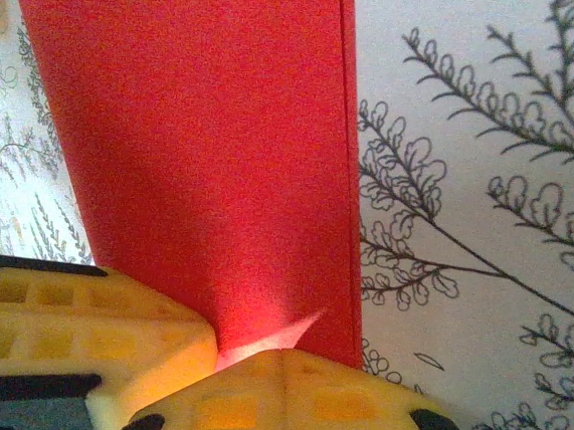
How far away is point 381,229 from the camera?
0.210 feet

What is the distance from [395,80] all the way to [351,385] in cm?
5.2

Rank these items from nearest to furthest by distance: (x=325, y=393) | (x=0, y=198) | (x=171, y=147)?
(x=325, y=393), (x=171, y=147), (x=0, y=198)

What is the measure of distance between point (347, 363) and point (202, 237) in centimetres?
4.6

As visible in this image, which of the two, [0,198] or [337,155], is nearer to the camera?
[337,155]

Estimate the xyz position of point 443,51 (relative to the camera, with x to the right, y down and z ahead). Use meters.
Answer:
(0.020, -0.021, 0.050)

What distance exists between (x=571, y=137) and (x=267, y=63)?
1.84 inches

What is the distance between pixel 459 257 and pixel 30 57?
16.4 centimetres

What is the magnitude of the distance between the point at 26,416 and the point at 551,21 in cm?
9.9

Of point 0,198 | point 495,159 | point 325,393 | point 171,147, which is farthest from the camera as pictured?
point 0,198

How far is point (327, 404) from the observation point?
2.76 inches

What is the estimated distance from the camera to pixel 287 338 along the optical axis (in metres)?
0.089

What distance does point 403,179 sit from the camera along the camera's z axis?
0.192 feet

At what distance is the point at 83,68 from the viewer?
0.371ft

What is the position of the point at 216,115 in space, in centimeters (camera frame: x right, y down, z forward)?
(-1.5, -2.1, 8.2)

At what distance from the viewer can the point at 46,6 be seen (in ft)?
0.377

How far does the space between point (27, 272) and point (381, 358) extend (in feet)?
0.302

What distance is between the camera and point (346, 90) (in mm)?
61

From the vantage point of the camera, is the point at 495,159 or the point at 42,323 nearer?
the point at 495,159

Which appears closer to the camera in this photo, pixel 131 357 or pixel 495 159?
pixel 495 159

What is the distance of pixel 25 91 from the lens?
160mm

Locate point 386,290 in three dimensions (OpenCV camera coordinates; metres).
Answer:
(0.017, 0.013, 0.067)

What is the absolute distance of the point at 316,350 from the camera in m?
0.084
